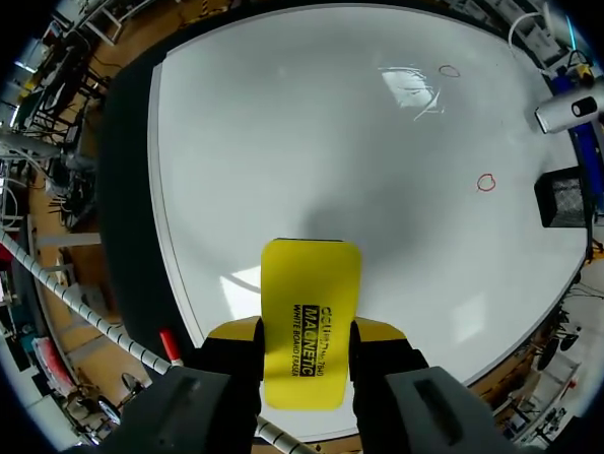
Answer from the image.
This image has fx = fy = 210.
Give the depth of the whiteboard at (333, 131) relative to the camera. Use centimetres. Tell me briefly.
The whiteboard at (333, 131) sits 18.1 centimetres from the camera.
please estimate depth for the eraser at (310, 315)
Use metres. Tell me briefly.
The eraser at (310, 315) has a depth from the camera of 0.093 metres.
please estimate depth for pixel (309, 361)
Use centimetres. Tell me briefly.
Relative to the camera, pixel (309, 361) sits at a depth of 9.1 centimetres.
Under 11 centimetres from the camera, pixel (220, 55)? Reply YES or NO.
NO.
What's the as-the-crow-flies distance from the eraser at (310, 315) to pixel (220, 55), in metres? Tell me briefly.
A string stretched from the eraser at (310, 315) to pixel (220, 55) would measure 0.292 metres.
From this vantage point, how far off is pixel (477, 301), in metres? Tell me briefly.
From where the picture was taken, pixel (477, 301) is about 0.172 metres away.
